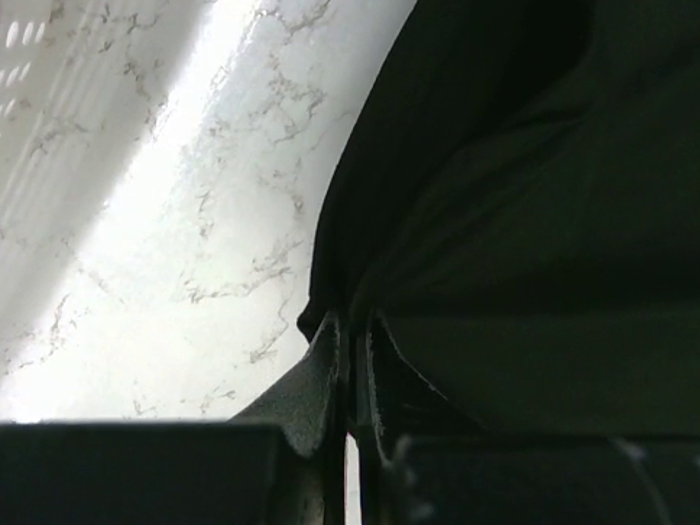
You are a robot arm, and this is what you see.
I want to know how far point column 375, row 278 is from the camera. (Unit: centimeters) 18.6
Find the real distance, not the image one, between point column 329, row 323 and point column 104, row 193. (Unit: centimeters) 9.5
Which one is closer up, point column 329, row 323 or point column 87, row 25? point column 329, row 323
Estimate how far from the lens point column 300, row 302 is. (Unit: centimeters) 20.0
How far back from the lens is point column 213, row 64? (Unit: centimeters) 16.7
